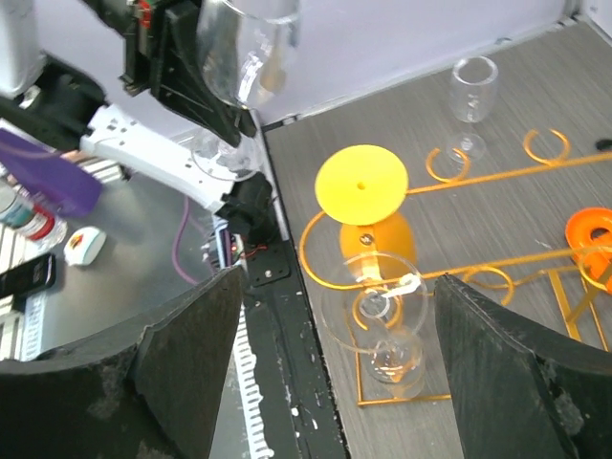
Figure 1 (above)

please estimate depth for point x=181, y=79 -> 0.346 meters
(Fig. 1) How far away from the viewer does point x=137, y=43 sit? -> 0.321 meters
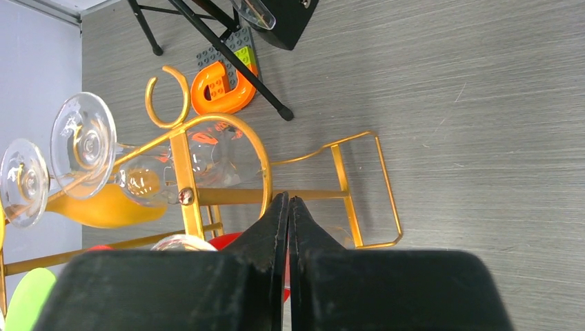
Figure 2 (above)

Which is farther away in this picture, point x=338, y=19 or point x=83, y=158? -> point x=338, y=19
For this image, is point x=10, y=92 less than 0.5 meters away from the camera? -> no
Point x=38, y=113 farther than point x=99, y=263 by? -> 0.717 meters
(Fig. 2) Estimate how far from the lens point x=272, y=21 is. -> 0.443 meters
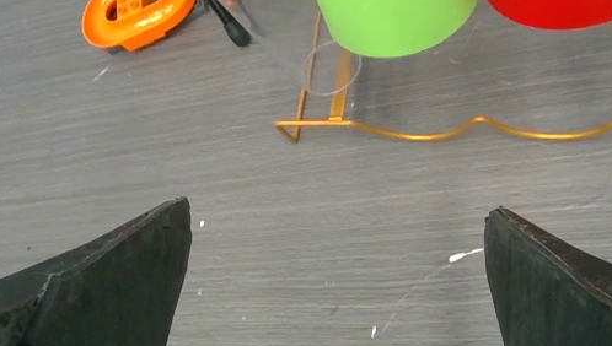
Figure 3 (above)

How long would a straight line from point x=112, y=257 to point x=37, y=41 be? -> 0.668 meters
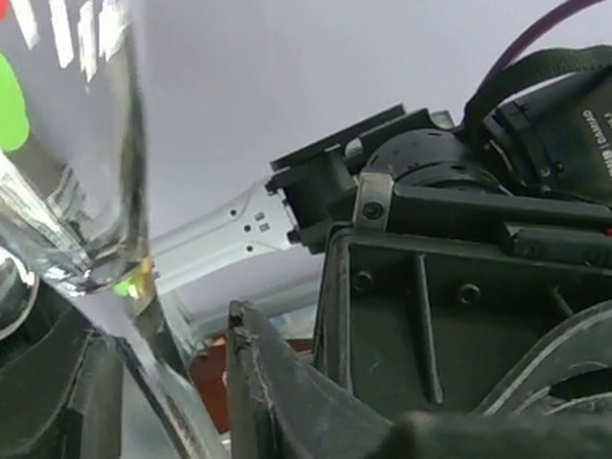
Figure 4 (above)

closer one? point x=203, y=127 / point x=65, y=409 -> point x=65, y=409
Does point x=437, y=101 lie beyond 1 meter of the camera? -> no
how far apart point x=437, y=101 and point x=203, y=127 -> 0.280 meters
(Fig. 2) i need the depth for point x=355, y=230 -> 0.444 meters
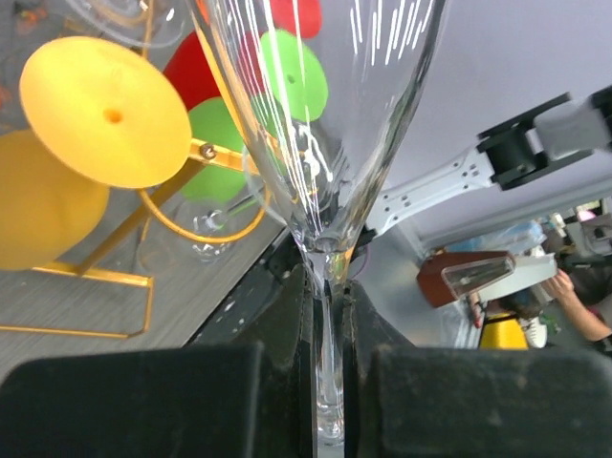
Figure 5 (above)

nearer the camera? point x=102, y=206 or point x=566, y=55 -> point x=102, y=206
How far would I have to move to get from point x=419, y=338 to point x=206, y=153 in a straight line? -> 0.754 meters
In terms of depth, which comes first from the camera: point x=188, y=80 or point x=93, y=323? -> point x=188, y=80
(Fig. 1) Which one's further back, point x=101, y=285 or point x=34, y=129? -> point x=101, y=285
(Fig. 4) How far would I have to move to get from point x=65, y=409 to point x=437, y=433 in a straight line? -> 0.052 meters
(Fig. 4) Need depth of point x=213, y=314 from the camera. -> 1.023 meters
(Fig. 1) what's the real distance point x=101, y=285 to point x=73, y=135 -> 0.348 meters
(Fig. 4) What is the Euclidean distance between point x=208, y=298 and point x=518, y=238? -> 0.831 meters
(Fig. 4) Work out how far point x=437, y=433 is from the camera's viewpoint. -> 0.039 meters
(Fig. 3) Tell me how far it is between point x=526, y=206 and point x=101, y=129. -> 0.436 meters
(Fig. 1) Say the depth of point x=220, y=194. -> 0.604 meters
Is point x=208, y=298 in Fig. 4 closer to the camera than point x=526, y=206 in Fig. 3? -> no
